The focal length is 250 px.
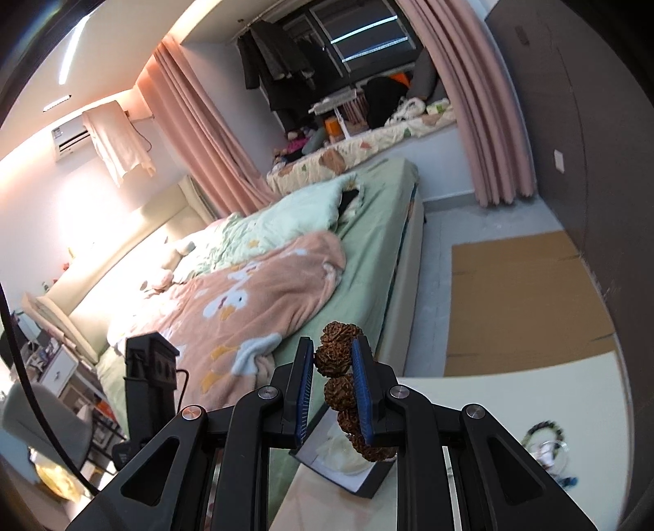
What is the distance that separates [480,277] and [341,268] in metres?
0.72

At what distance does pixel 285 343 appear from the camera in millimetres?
516

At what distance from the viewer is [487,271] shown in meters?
0.98

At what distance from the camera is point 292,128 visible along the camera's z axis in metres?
1.90

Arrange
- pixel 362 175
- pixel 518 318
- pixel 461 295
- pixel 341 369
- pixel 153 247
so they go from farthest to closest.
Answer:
pixel 153 247 → pixel 362 175 → pixel 461 295 → pixel 518 318 → pixel 341 369

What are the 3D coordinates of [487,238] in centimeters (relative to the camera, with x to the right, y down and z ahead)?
(82.8, -22.7, 113.6)

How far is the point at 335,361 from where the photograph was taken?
11.1cm

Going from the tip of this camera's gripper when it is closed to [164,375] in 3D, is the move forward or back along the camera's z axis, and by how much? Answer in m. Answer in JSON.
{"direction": "forward", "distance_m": 0.039}

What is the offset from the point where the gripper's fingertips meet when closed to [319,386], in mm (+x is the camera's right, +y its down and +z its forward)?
(-19, 138, 263)

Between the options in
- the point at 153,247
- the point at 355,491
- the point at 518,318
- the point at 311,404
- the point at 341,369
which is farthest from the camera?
the point at 153,247

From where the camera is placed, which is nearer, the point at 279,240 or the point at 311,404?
the point at 311,404

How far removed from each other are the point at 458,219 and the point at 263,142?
5.887 feet

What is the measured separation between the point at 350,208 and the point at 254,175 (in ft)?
4.33

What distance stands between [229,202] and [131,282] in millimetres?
1106

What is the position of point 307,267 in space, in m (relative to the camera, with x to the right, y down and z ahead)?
(-0.058, -0.033, 0.618)

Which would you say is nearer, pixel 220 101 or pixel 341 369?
pixel 341 369

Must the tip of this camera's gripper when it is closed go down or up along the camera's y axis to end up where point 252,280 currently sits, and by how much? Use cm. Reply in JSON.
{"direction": "up", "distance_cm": 3.7}

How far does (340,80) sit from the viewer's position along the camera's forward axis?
1.89 meters

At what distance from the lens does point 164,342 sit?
0.18 meters

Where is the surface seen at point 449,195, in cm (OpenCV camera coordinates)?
(79.7, -57.7, 148.6)

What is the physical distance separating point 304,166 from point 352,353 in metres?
1.84

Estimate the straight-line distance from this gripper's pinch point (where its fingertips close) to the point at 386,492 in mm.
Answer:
234

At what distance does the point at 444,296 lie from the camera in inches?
39.57

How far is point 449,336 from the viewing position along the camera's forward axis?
84.4 cm

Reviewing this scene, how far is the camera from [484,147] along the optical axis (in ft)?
3.47

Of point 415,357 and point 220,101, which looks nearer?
point 415,357

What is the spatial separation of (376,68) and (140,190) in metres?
2.44
